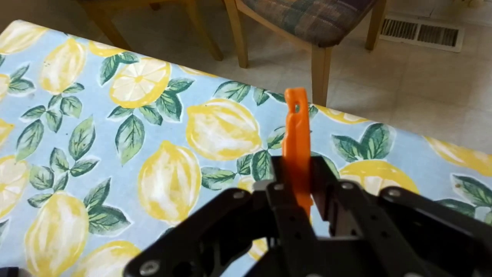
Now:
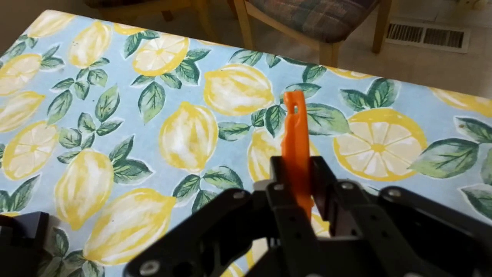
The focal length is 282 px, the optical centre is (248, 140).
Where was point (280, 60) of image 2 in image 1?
[269, 96]
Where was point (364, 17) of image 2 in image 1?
[359, 21]
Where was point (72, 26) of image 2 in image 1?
[43, 42]
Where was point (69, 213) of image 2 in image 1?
[41, 266]
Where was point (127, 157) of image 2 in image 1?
[104, 204]
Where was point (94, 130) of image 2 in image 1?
[68, 170]
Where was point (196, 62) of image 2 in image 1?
[178, 94]
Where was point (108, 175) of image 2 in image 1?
[82, 224]
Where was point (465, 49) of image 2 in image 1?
[458, 48]
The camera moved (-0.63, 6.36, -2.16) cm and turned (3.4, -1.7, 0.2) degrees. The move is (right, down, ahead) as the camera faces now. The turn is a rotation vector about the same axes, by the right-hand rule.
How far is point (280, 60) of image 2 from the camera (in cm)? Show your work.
In image 1: (269, 96)
Lens distortion: small
Without the rotation = (269, 96) rotated by (-3.4, 1.7, -0.2) degrees = (277, 113)
Parallax in y = 113 - 60 = 53 px
Pixels from centre = 113 - 140 = -27 px
Depth = (focal length · move down - pixels from centre · move ahead) / parallax = (282 · 6.36 - (-27) · (-2.16)) / 53 = (1793.52 - 58.32) / 53 = 1735.2 / 53 = 32.7 cm
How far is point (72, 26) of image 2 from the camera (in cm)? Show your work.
In image 1: (43, 42)
Lens distortion: small
Without the rotation = (43, 42) rotated by (-3.4, 1.7, -0.2) degrees = (59, 63)
Parallax in y = 63 - 26 = 37 px
Pixels from centre = 63 - 140 = -77 px
Depth = (focal length · move down - pixels from centre · move ahead) / parallax = (282 · 6.36 - (-77) · (-2.16)) / 37 = (1793.52 - 166.32) / 37 = 1627.2 / 37 = 44.0 cm
